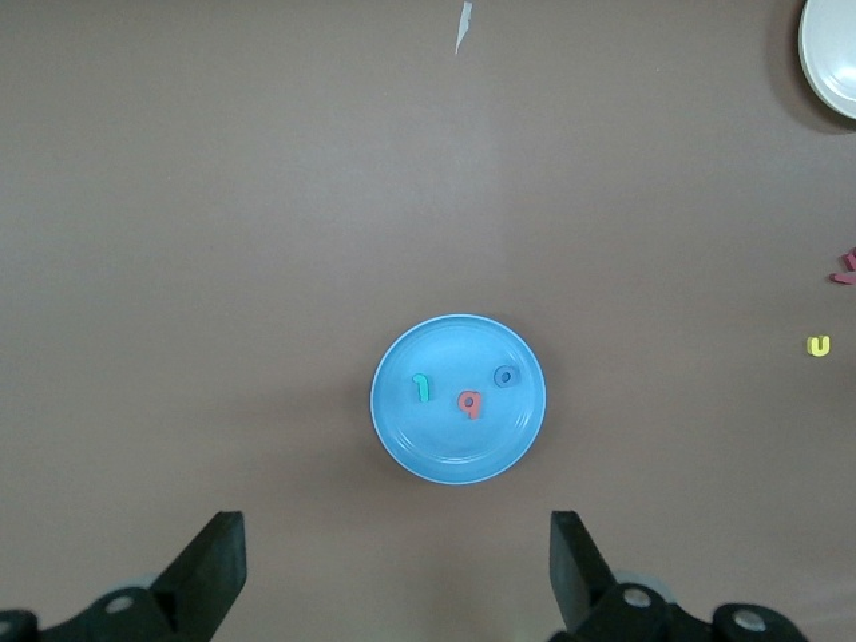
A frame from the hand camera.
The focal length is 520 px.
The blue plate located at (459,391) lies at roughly 60.2 cm from the camera.
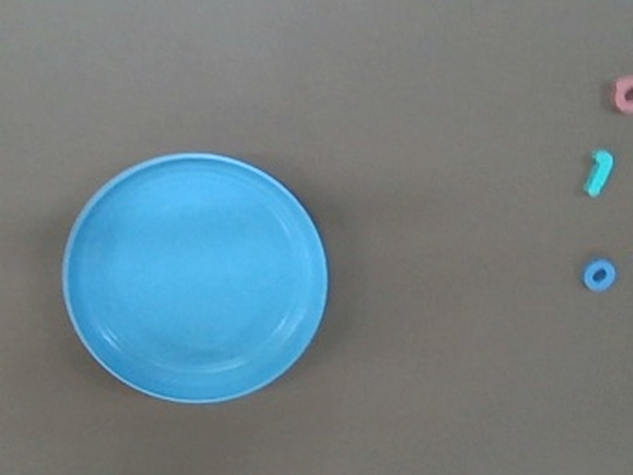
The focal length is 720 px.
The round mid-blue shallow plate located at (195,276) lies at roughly 55.9 cm from the camera.
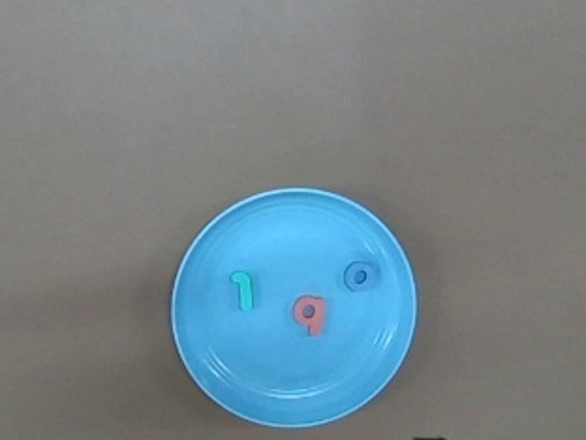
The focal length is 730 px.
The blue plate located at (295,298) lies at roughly 60.4 cm from the camera.
